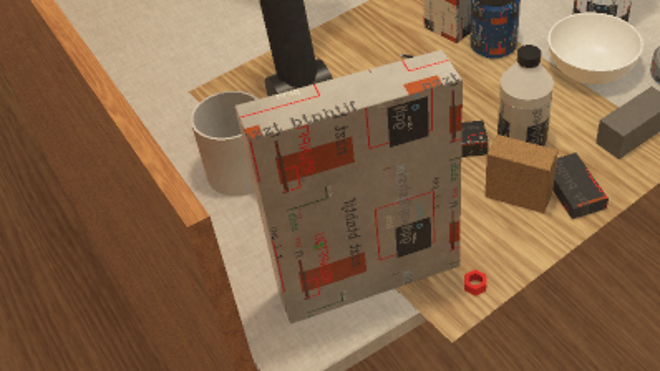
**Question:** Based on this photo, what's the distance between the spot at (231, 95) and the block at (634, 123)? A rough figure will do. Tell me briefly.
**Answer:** Roughly 54 centimetres.

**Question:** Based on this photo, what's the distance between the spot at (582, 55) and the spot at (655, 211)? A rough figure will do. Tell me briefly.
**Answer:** Roughly 81 centimetres.

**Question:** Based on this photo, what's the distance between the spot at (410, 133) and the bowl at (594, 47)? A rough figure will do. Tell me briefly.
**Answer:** Roughly 56 centimetres.

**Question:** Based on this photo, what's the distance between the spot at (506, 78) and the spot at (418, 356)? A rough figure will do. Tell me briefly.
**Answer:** Roughly 84 centimetres.

